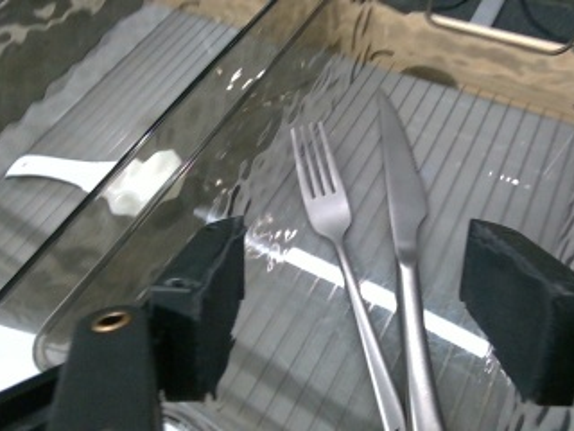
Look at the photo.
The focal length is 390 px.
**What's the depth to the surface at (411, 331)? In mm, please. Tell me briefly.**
Roughly 176 millimetres from the viewpoint.

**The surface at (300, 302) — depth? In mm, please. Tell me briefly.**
Somewhere near 195 millimetres.

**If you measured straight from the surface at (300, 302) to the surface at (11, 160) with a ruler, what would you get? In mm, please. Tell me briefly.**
Just about 223 millimetres.

